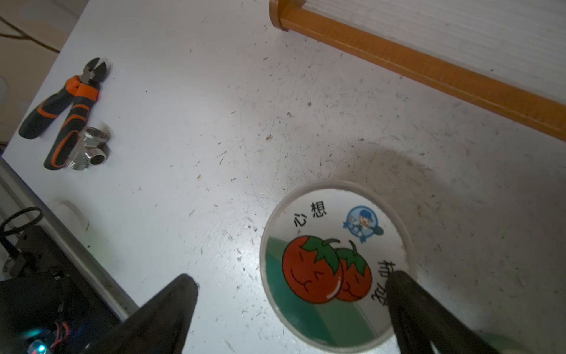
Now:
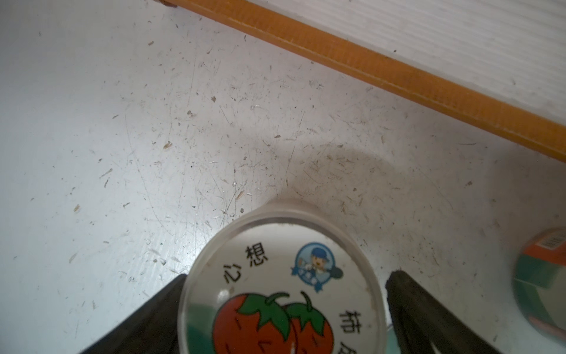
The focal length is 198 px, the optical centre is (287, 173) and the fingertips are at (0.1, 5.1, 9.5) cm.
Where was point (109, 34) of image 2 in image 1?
[236, 52]
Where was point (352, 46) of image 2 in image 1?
[446, 65]
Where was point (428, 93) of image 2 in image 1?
[527, 112]
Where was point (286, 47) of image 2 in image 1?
[379, 64]
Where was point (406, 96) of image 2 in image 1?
[500, 113]
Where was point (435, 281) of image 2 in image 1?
[517, 302]
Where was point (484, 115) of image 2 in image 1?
out of view
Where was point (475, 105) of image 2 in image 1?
out of view
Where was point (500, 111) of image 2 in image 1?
out of view
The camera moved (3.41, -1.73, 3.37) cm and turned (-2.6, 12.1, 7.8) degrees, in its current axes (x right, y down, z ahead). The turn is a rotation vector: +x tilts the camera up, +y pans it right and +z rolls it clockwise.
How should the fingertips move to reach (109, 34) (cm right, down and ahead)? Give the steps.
Same point in image 1: (236, 52)
Lens distortion: small
Corrected for the turn = (236, 52) rotated by (2.6, -12.1, -7.8) degrees = (166, 39)
Parallax in x = 166 - 109 = 57 px
Pixels from centre = 166 - 287 = -121 px
Depth = (focal length * move right - pixels from centre * move ahead) / parallax = (198 * 3.41 - (-121) * 3.37) / 57 = (675.18 - (-407.77)) / 57 = 1082.95 / 57 = 19.0 cm
Right of the camera ~ -17.2 cm
Down from the camera ~ -12.4 cm
From the fingertips = (right, down, depth) - fingertips = (-17.2, -12.4, 19.0) - (0.1, 5.1, 9.5) = (-17.3, -17.5, 9.5) cm
Between the fingers? no
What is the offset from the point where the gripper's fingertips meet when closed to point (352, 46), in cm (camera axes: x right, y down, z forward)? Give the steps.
Same point in image 1: (446, 65)
Lens distortion: small
Corrected for the turn = (446, 65) rotated by (2.6, -12.1, -7.8) degrees = (375, 51)
Parallax in x = 375 - 352 = 23 px
Pixels from centre = 375 - 287 = 88 px
Depth = (focal length * move right - pixels from centre * move ahead) / parallax = (198 * 3.41 - 88 * 3.37) / 23 = (675.18 - 296.56) / 23 = 378.62 / 23 = 16.5 cm
Right of the camera ~ 5.4 cm
Down from the camera ~ -9.9 cm
From the fingertips = (right, down, depth) - fingertips = (5.4, -9.9, 16.5) - (0.1, 5.1, 9.5) = (5.3, -15.0, 7.0) cm
Between the fingers? no
